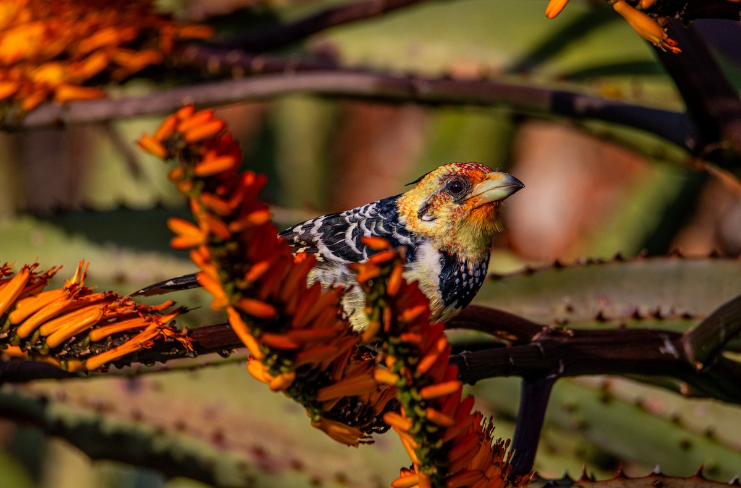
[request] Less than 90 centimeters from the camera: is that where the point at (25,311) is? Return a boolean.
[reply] True
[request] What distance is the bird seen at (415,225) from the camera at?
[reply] Approximately 70.2 centimeters.
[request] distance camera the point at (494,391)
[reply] Approximately 86.8 centimeters.
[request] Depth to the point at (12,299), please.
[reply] Approximately 60.0 centimeters.
